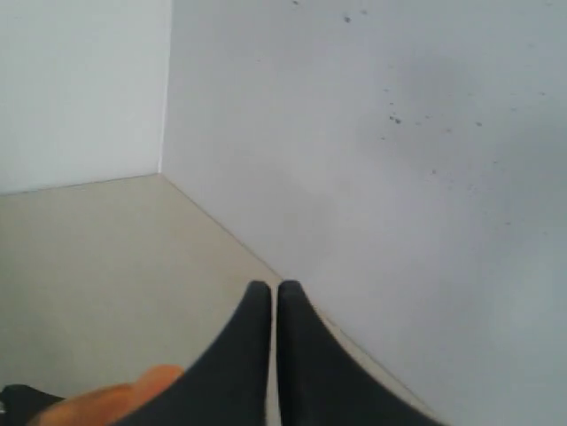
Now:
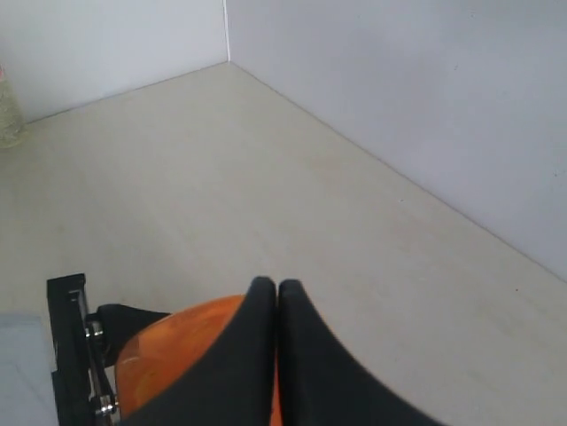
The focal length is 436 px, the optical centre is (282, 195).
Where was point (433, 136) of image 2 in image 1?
[329, 264]
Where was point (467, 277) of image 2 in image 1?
hidden
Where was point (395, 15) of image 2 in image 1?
[304, 163]
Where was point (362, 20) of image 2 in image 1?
[279, 162]
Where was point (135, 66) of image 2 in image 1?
[67, 166]
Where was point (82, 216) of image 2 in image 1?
out of view
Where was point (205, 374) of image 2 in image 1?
on the gripper
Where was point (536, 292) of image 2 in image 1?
hidden
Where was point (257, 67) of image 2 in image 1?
[184, 183]
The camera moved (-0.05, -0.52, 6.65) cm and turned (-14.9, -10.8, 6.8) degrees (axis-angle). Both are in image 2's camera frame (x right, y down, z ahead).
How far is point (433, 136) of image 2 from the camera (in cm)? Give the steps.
Same point in image 1: (329, 264)
Lens distortion: small
Corrected for the turn = (329, 264) rotated by (14.9, 10.8, -6.8) degrees = (416, 139)
Parallax in x = 416 - 433 = -17 px
Pixels from centre = 416 - 282 = 134 px
Depth = (focal length * move right - pixels from centre * move ahead) / parallax = (436 * (-0.05) - 134 * 6.65) / (-17) = (-21.8 - 891.1) / (-17) = -912.9 / (-17) = 53.7 cm
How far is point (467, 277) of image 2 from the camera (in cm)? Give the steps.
Same point in image 1: hidden, so can't triangulate
Estimated depth: about 51.0 cm
